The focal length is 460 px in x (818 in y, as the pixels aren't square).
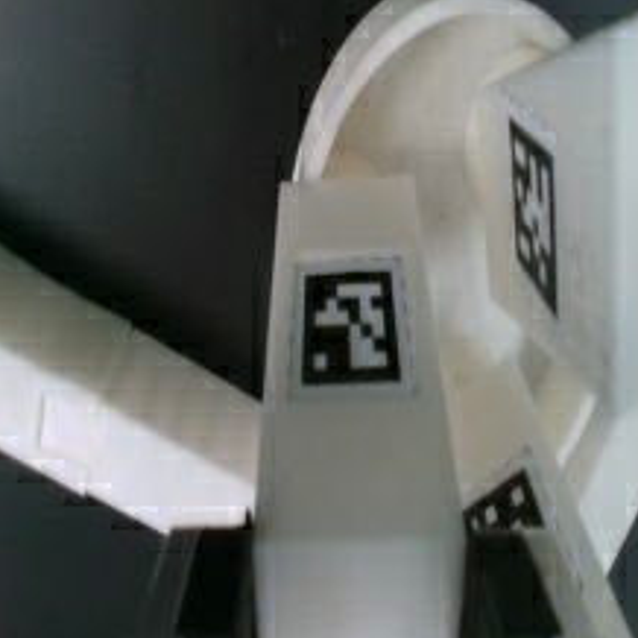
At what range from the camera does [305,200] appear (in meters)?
0.106

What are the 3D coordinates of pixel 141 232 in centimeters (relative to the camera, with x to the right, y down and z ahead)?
(-6.2, -1.7, 16.2)

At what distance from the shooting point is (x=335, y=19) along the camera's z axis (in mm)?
147

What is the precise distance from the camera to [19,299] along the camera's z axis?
152 millimetres

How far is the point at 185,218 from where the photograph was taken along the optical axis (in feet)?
0.530

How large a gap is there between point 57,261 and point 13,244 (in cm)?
1.5

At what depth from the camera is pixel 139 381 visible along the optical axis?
0.155 meters

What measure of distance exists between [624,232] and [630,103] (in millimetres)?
11

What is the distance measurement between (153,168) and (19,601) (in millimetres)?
128

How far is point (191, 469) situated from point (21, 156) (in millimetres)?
82

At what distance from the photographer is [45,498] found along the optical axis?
0.187 metres

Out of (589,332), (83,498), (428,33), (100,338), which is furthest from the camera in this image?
(83,498)

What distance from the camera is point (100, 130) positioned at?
0.154 m

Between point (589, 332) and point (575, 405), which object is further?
point (575, 405)

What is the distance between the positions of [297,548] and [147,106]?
0.379 ft

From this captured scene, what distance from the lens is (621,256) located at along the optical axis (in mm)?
74

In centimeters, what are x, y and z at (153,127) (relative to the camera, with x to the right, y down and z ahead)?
(-5.5, -3.6, 15.4)

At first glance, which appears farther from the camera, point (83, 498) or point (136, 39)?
point (83, 498)

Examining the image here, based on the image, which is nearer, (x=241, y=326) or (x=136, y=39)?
(x=136, y=39)

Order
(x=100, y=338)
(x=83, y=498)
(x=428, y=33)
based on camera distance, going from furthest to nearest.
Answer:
(x=83, y=498), (x=100, y=338), (x=428, y=33)

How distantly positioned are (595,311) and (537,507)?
34 millimetres

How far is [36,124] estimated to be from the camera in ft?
0.501

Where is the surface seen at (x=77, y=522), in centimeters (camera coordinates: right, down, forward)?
(-9.8, 4.6, 19.0)
